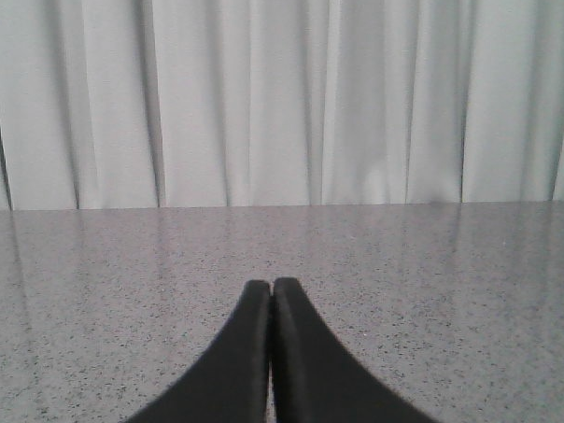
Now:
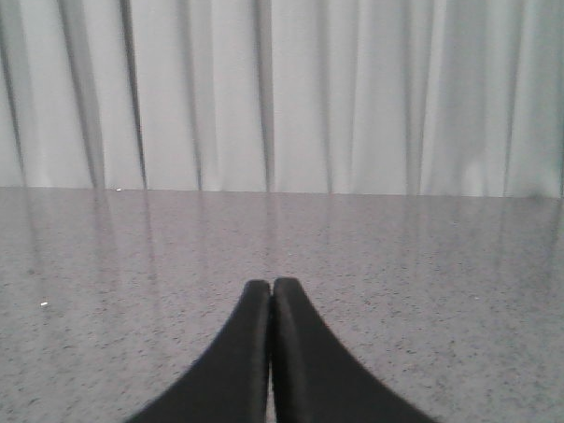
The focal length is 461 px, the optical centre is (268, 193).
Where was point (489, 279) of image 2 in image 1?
[384, 308]
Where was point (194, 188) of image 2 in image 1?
[70, 206]
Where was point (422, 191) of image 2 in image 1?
[324, 201]
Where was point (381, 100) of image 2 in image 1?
[277, 104]
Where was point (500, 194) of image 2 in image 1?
[402, 201]
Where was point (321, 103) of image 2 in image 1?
[214, 107]
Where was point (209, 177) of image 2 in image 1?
[88, 194]
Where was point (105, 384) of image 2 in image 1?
out of view
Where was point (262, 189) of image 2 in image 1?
[152, 204]
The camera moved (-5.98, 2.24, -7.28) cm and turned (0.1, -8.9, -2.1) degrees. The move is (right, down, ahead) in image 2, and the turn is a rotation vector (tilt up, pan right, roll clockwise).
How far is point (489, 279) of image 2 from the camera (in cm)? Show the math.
Match in image 1: (384, 308)
Lens distortion: small
Without the rotation = (384, 308) rotated by (-0.1, 8.9, 2.1) degrees = (459, 321)
Disparity in y = 321 - 279 = 42 px
Pixels from centre = 321 - 193 = 128 px
Depth = (focal length · move down - pixels from centre · move ahead) / disparity = (461 · 2.24 - 128 · (-7.28)) / 42 = (1032.64 - (-931.84)) / 42 = 1964.48 / 42 = 46.8 cm
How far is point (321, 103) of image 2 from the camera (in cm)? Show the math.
Match in image 1: (214, 107)
Lens distortion: small
Without the rotation = (214, 107) rotated by (-0.1, 8.9, 2.1) degrees = (289, 108)
Disparity in x = 289 - 321 = -32 px
Pixels from centre = 289 - 268 = 21 px
Depth = (focal length · move right - pixels from centre · move ahead) / disparity = (461 · (-5.98) - 21 · (-7.28)) / (-32) = (-2756.78 - (-152.88)) / (-32) = -2603.9 / (-32) = 81.4 cm
